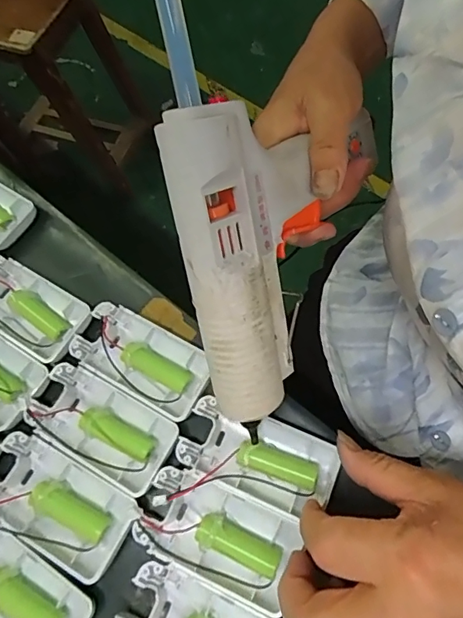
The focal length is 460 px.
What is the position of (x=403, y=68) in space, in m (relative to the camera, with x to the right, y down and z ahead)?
(0.101, -0.142, 0.246)

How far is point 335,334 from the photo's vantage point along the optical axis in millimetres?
392

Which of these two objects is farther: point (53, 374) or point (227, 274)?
point (53, 374)

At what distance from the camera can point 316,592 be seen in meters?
0.23

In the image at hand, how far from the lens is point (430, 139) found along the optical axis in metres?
0.22

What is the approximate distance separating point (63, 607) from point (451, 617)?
204 mm

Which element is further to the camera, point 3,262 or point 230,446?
point 3,262

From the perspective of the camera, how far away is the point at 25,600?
0.29 metres

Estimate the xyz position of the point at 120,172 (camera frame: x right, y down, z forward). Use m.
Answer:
(-0.262, -0.331, 1.109)

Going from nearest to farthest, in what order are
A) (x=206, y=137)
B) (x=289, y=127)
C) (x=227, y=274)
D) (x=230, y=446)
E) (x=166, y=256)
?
(x=206, y=137) → (x=227, y=274) → (x=289, y=127) → (x=230, y=446) → (x=166, y=256)

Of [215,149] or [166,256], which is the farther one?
[166,256]

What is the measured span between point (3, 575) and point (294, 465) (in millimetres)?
170

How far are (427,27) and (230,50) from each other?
1507 millimetres

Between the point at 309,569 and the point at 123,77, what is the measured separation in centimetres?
123.6

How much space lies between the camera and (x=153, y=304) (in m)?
0.35

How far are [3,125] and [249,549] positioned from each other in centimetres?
106.1

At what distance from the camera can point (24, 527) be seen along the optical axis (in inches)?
12.03

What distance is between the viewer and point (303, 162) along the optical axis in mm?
259

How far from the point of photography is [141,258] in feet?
3.79

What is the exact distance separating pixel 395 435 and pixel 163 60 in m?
1.33

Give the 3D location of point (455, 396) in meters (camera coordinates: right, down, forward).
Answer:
(0.161, 0.062, 0.326)

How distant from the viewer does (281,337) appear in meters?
0.28

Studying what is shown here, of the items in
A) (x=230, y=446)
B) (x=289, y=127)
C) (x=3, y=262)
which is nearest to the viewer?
(x=289, y=127)
